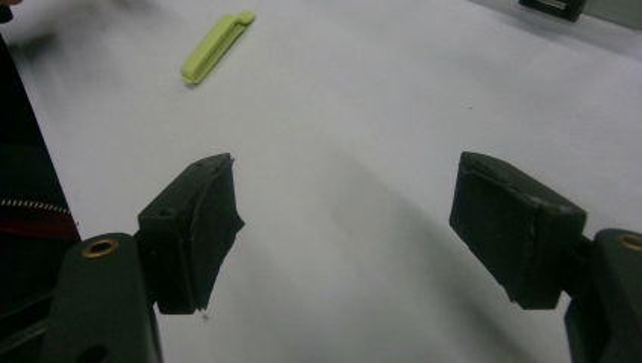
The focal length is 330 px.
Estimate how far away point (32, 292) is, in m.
0.194
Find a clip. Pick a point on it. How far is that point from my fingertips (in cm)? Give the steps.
Where the fingertips would meet: pixel (346, 200), depth ≈ 11.2 cm
Clip: pixel (214, 46), depth ≈ 21.4 cm
Forward = object depth - fingertip depth = 21.4 - 11.2 = 10.2 cm
Right of the fingertips ≈ -7.8 cm
Down from the fingertips ≈ -9.5 cm
Distance = √(forward² + right² + down²) = √(10.2² + (-7.8)² + (-9.5)²) = 16.0 cm
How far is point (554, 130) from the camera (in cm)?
13.1
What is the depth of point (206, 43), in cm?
21.6
